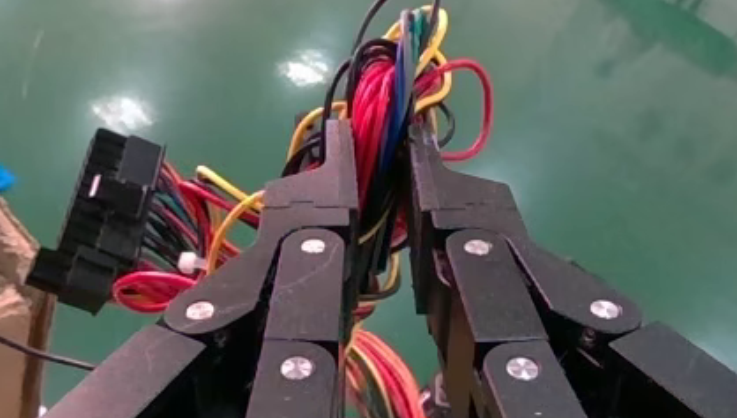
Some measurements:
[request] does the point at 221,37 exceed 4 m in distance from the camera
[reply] no
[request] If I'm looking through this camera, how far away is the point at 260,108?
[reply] about 2.23 m
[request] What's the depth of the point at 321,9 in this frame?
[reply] about 2.83 m
